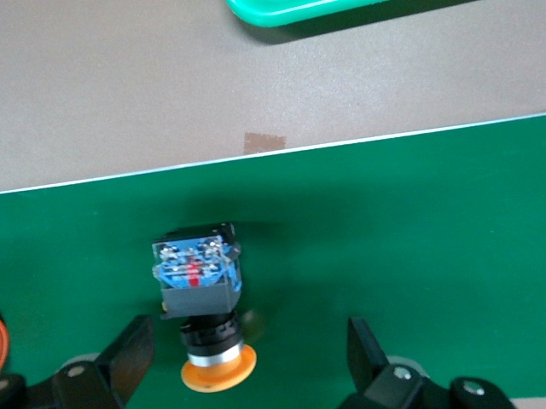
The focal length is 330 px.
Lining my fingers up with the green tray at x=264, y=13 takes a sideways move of 0.5 cm to the right.
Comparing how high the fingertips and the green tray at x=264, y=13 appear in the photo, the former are lower.
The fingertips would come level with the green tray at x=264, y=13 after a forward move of 5.2 cm.
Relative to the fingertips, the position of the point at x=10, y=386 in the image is lower.
